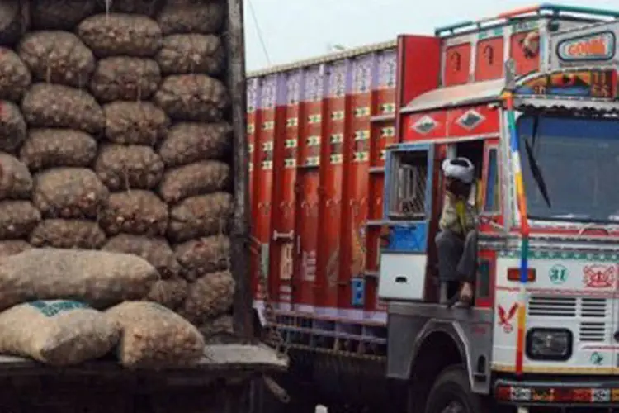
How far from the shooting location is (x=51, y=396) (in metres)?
6.74

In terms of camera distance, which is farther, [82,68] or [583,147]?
[583,147]

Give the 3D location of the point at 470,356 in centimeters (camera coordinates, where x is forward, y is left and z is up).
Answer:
(881, -103, -96)

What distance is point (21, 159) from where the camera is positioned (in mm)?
7004

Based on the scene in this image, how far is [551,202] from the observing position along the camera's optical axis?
28.3 feet

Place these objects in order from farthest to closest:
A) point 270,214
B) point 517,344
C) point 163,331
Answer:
point 270,214 → point 517,344 → point 163,331

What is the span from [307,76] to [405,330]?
325 cm

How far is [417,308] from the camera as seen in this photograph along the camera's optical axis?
9555 millimetres

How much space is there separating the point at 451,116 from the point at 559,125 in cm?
87

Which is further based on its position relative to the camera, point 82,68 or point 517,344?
point 517,344

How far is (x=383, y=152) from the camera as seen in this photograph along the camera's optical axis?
1061 cm

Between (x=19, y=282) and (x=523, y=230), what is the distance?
3.26m

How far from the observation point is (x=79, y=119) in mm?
7125

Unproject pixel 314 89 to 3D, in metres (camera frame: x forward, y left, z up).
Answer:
(12.00, -0.05, 1.02)

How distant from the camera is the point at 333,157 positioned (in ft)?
37.7

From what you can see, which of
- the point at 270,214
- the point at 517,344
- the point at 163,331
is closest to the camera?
the point at 163,331

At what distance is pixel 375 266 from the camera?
10562 millimetres

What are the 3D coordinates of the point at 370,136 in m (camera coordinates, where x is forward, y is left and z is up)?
(10.84, -0.48, 0.55)

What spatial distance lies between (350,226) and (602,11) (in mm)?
2625

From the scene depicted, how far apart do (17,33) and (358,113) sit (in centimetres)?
447

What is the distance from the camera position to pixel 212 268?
739cm

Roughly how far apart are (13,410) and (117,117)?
5.23 ft
